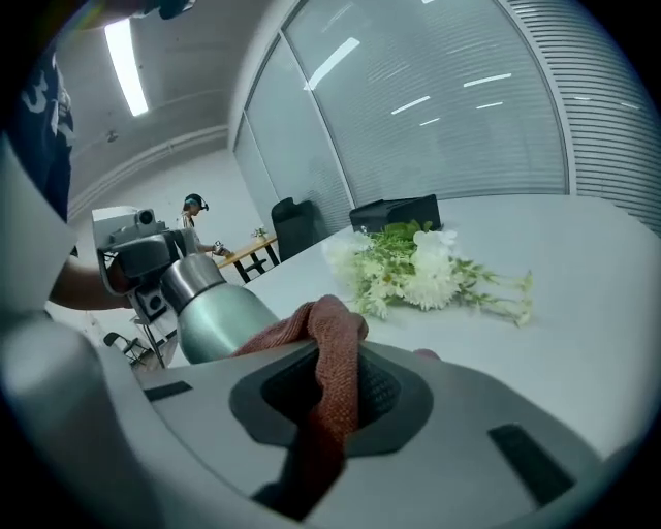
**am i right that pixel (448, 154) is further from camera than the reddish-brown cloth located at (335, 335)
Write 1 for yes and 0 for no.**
1

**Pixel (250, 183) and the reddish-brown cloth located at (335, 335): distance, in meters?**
2.822 m.

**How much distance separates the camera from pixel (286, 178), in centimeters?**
141.0 cm.

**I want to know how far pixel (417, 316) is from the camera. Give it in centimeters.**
15.0 cm.

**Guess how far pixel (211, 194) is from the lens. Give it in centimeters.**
213.5 cm.

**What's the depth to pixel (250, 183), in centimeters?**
219.2 cm.

